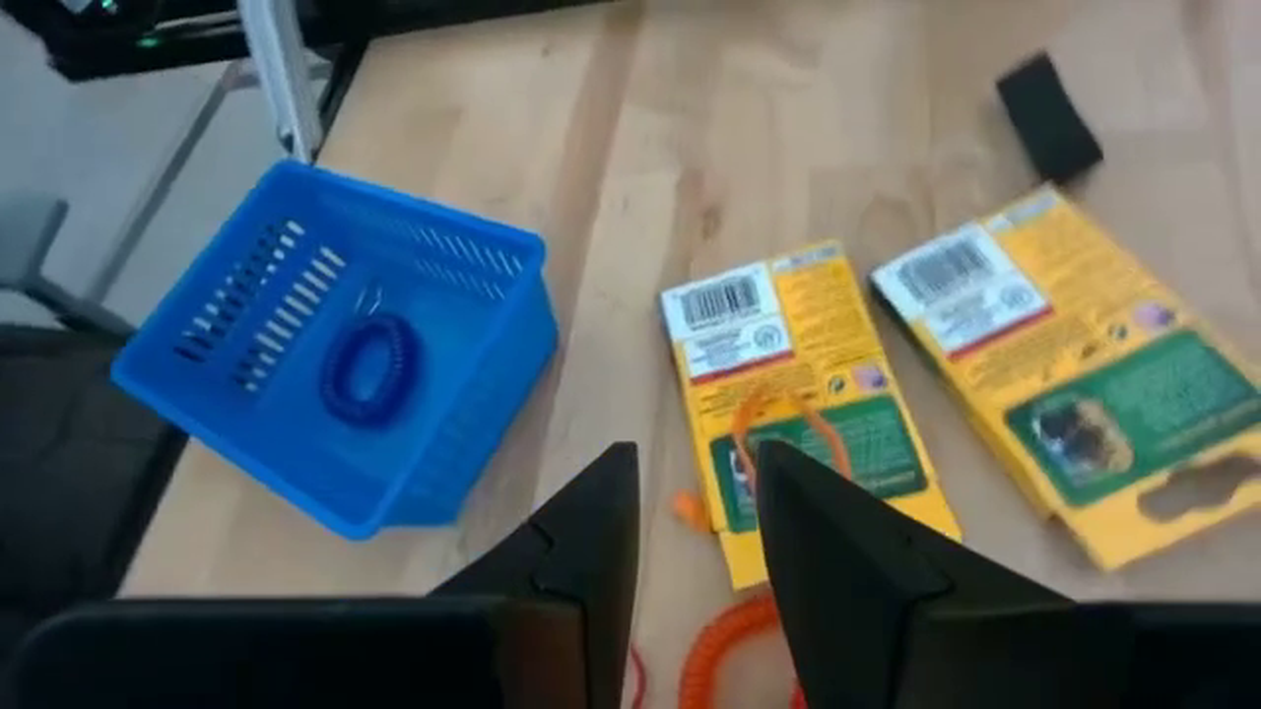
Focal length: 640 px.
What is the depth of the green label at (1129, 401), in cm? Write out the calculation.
True span: about 3.2 cm
Edges: (1113, 365), (1161, 468)
Span in the image = sqrt((1161 - 1113)^2 + (468 - 365)^2) = 114 px
Depth = focal length * true span / span in the image = 640 * 3.2 / 114 = 18.0 cm
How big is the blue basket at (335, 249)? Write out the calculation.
True span: about 11.3 cm
Edges: (258, 480), (441, 206)
Span in the image = sqrt((441 - 258)^2 + (480 - 206)^2) = 329 px
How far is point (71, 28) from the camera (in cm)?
44.4
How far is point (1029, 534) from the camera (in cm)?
18.7
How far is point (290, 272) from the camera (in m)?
0.290
